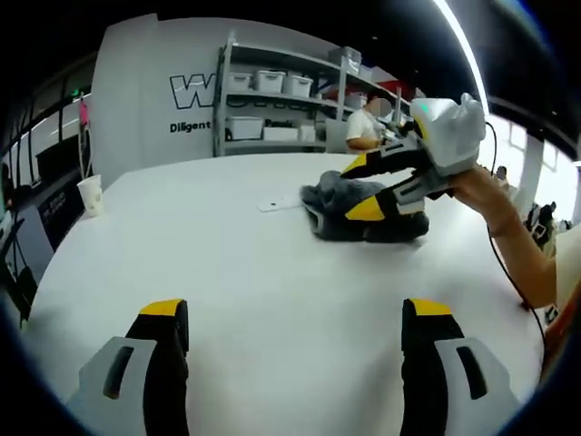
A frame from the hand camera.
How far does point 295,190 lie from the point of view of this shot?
about 46.5cm

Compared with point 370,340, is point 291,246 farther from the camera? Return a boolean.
true

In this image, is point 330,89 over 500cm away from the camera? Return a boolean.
false

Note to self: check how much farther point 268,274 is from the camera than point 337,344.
about 7.3cm

